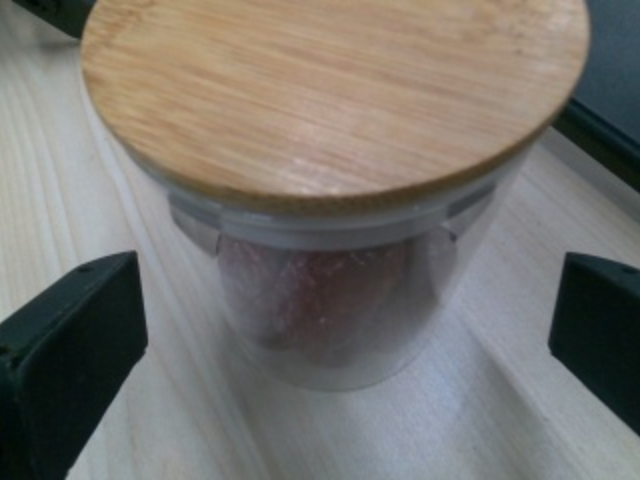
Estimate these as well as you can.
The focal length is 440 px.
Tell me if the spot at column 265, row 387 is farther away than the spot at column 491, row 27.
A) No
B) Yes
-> B
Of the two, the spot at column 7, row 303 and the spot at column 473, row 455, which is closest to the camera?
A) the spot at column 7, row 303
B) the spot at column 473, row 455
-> B
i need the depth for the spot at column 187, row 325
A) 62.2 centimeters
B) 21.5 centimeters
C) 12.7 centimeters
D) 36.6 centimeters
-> C
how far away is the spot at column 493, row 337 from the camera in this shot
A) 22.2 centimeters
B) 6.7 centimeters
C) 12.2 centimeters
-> C
